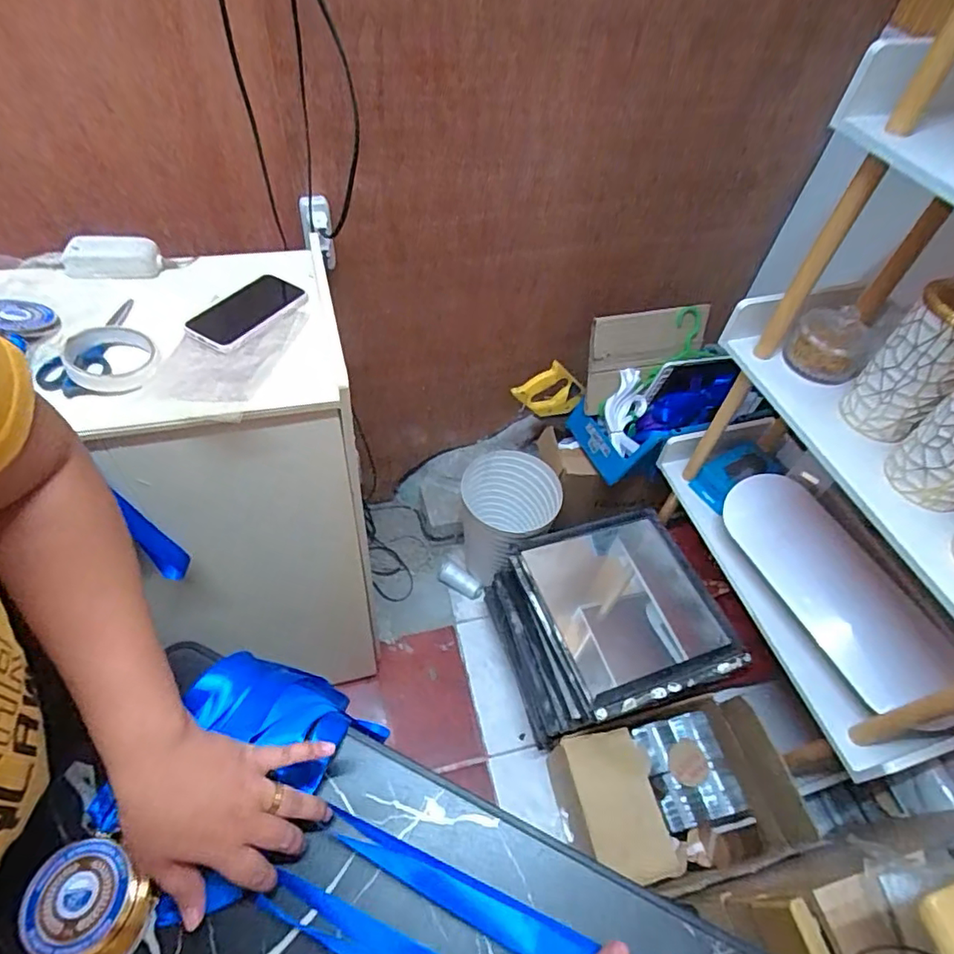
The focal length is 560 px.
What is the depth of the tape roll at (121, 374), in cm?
58.8
